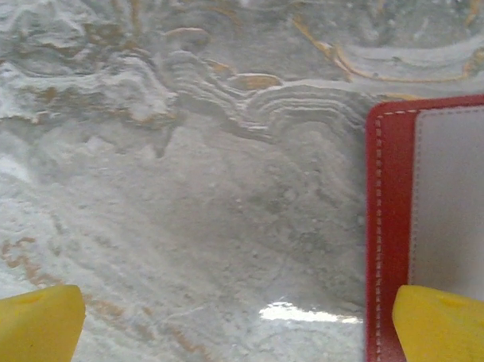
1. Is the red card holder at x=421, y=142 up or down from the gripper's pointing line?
Move up.
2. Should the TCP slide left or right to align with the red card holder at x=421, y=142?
Looks like right.
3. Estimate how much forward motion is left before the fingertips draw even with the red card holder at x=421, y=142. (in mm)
19 mm from the fingertips.
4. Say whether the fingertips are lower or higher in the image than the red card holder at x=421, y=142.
The fingertips are lower in the image.
